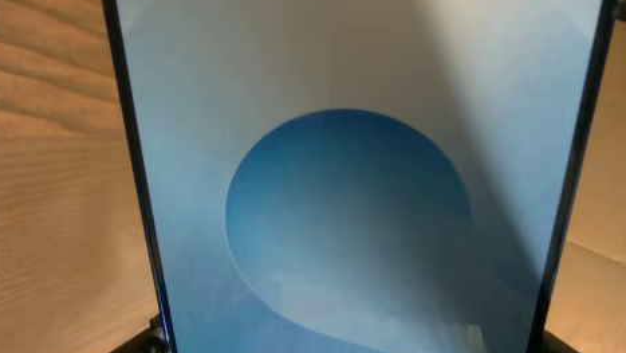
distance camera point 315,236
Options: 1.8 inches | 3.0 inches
3.0 inches
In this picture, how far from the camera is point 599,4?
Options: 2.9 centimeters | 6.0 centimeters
6.0 centimeters
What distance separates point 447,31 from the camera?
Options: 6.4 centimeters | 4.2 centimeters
6.4 centimeters
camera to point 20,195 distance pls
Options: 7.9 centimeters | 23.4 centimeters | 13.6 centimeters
23.4 centimeters
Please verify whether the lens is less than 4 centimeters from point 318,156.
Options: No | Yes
No
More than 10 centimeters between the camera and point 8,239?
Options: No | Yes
Yes
